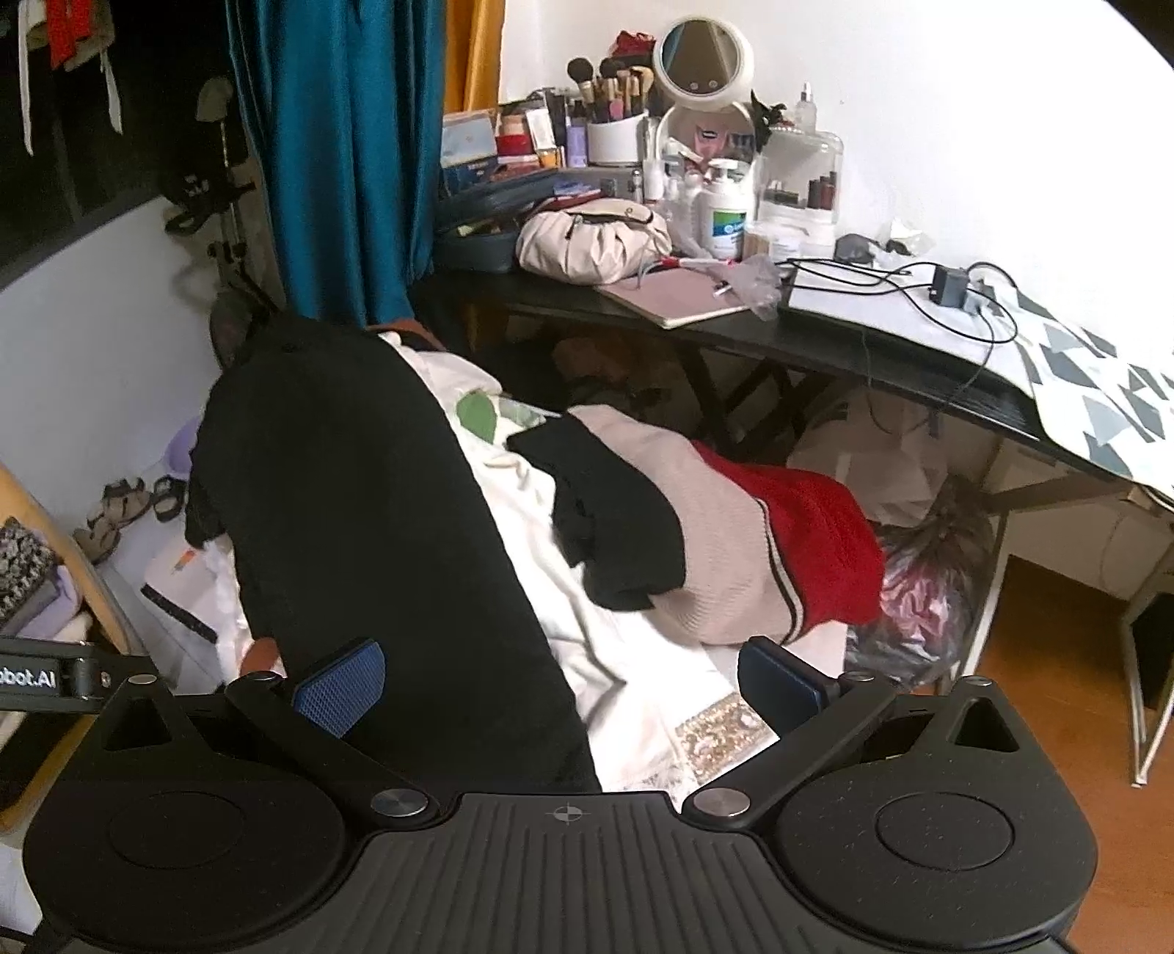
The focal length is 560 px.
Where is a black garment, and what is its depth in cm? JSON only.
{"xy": [617, 525], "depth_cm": 47.4}
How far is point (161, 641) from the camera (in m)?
1.177
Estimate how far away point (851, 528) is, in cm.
61.6
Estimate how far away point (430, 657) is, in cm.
47.2
